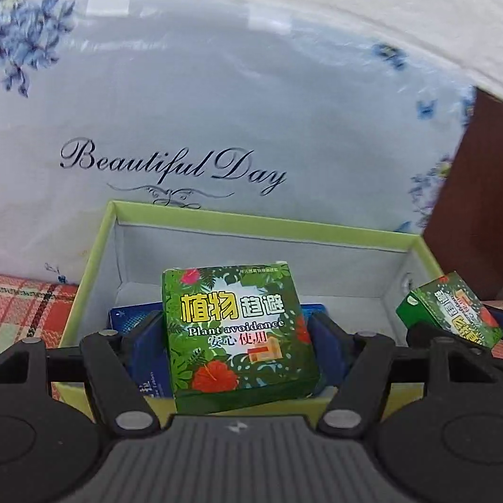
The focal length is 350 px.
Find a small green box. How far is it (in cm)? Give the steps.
Pixel: (238, 342)
Edges: (167, 343), (306, 327)
Apparent size = √((306 − 167)² + (343 − 327)²) = 140 px
Actual size ≈ 5.7 cm
Depth = focal length × actual size ÷ apparent size = 350 × 5.7 ÷ 140 = 14.2 cm
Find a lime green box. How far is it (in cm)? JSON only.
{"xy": [359, 271], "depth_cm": 32.4}
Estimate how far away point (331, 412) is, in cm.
6.2
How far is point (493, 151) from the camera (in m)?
0.270
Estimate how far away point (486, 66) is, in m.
0.242
